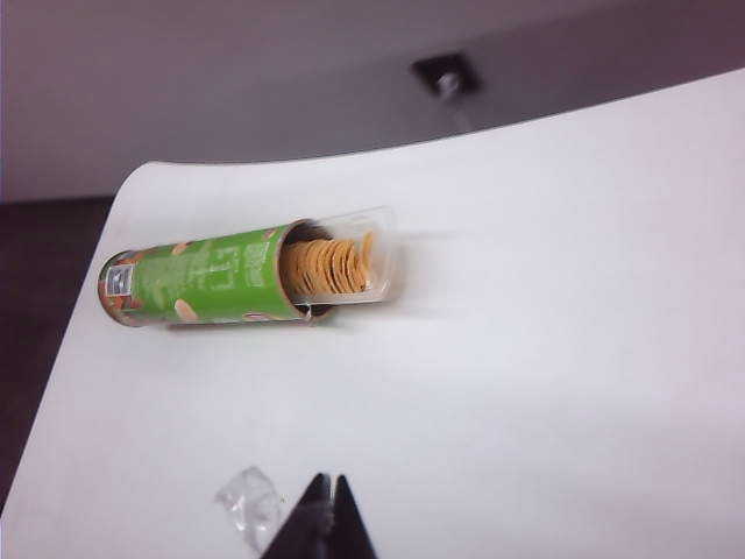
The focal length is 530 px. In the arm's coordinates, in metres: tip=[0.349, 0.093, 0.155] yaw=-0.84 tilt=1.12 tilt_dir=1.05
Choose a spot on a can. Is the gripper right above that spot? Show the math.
Can: pixel (215, 280)
Spot straight below the gripper: (600, 533)
Offset right in the picture ≈ -0.213 m
Offset up in the picture ≈ 0.155 m
Picture right, in the arm's axes = (cos(yaw), sin(yaw)) = (cos(-0.84), sin(-0.84)) = (0.667, -0.745)
Picture up, in the arm's axes = (-sin(yaw), cos(yaw)) = (0.745, 0.667)
Move = offset right × picture right + offset up × picture up = -0.213 × (0.667, -0.745) + 0.155 × (0.745, 0.667) = (-0.027, 0.262) m
Target = tip + move = (0.349, 0.093) + (-0.027, 0.262) = (0.322, 0.355) m
Length of the move = √((-0.027)² + 0.262²) = 0.263 m
Lined up (within 0.02 m)? 0.263 ≥ 0.02, so no
